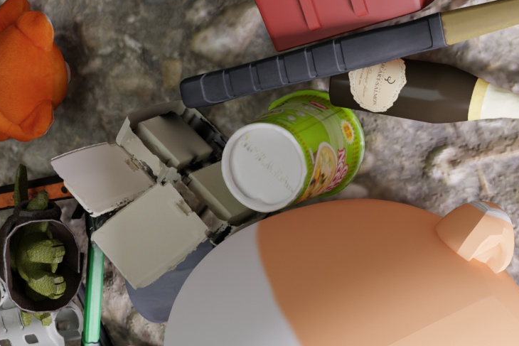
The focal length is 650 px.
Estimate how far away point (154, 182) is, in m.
0.540
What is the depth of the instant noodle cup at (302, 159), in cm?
53.9
